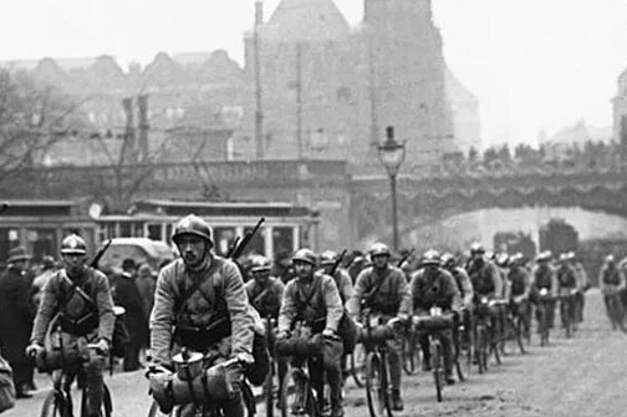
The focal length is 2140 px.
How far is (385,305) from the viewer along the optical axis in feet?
74.2

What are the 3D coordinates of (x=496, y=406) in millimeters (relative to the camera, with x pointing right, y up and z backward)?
(2120, -2291, -24946)

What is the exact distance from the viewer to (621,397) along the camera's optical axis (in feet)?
87.2

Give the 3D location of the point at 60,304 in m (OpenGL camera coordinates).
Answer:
(-1.97, -0.75, -16.58)

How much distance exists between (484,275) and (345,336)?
619 inches

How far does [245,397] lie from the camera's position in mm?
14747

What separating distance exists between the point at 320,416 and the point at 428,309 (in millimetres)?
8090

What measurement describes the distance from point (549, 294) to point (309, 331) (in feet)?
97.6

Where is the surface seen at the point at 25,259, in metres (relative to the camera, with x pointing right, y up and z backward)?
(-4.07, -0.72, -30.07)

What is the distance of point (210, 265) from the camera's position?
1335cm

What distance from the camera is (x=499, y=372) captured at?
33.6 meters

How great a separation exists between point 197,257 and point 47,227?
36.6 meters

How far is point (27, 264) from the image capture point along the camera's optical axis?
105ft

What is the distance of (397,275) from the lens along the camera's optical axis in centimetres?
2268

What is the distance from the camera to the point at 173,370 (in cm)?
1247

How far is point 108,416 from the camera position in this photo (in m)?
16.9

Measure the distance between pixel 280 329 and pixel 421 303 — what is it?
29.4ft
